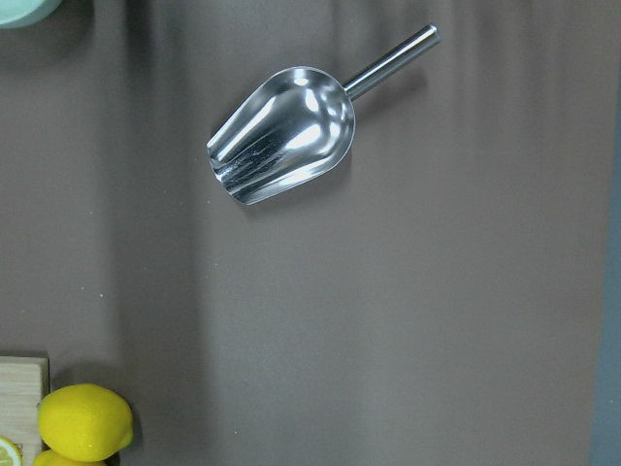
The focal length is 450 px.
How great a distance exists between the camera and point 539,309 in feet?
1.545

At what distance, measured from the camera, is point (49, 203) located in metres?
0.436

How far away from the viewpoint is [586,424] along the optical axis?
1.600 feet

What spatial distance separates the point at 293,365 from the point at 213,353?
83mm

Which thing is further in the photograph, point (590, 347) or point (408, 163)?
point (590, 347)

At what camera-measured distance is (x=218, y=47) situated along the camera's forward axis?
42.9 centimetres

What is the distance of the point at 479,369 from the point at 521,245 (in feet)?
0.452

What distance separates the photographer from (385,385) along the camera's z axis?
0.472 metres

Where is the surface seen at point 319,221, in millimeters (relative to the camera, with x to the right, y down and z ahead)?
(8, -10, 451)

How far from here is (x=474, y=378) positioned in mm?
476

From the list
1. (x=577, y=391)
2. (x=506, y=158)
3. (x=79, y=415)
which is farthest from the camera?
(x=577, y=391)

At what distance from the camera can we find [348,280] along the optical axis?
458mm

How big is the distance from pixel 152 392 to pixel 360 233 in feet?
0.880

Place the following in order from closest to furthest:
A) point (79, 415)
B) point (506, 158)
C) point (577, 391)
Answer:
point (79, 415)
point (506, 158)
point (577, 391)

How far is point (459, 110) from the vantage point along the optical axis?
0.445 m

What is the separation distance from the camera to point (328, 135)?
41.1cm

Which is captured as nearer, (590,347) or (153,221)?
(153,221)

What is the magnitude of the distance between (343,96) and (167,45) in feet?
0.586

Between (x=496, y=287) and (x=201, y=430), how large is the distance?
0.341m

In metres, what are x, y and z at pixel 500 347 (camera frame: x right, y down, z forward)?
(0.199, 0.122, 0.473)

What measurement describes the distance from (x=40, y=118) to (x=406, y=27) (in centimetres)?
36.2

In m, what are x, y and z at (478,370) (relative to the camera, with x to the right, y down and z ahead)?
(0.177, 0.147, 0.475)

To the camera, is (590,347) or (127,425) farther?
(590,347)
